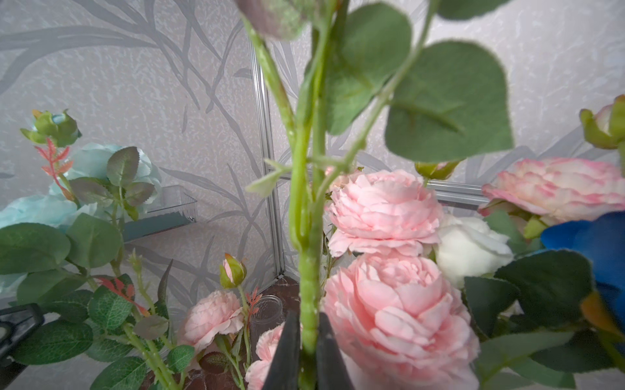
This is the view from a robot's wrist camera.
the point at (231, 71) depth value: 67.9 cm.
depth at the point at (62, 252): 14.9 cm.
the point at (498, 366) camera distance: 12.4 cm.
